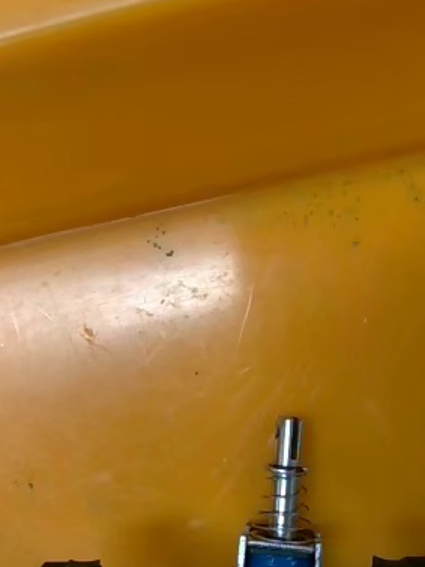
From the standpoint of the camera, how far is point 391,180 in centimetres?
12.0

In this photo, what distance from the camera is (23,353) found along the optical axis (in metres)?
0.128

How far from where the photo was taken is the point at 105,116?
8.0cm

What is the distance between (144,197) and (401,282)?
0.179 ft

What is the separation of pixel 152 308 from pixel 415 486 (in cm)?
6.5

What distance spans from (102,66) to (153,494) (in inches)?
3.45

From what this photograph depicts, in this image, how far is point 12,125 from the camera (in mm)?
77

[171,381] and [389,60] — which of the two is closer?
[389,60]

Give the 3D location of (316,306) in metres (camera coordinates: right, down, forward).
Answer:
(0.021, 0.005, 0.121)

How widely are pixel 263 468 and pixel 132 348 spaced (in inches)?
1.45

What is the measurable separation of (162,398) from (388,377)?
0.153ft

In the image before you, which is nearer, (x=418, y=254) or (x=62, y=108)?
(x=62, y=108)

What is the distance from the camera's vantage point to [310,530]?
0.116 m

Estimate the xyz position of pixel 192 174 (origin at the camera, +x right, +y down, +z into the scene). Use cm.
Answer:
(-0.3, -2.0, 11.0)

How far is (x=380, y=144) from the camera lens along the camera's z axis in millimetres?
113

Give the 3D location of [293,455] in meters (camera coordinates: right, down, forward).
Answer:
(0.016, 0.034, 0.116)

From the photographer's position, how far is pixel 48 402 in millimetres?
127

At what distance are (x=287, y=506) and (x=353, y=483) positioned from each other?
0.58 inches

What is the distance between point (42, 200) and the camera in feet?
0.353

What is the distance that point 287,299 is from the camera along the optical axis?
122mm

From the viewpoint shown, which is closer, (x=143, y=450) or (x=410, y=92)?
(x=410, y=92)
